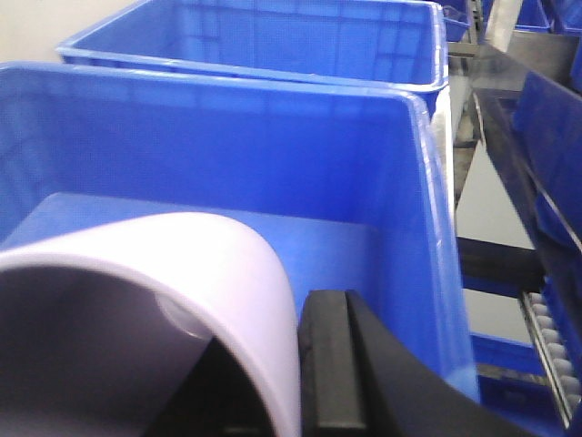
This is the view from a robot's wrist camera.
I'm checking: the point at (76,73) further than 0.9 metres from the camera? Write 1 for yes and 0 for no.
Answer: 0
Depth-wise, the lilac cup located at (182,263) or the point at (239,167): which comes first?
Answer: lilac cup located at (182,263)
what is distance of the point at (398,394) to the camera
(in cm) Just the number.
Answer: 7.1
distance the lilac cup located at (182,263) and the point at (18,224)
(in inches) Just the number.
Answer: 19.2
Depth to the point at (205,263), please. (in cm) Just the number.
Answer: 9.3
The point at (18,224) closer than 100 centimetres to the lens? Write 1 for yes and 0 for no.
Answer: 1
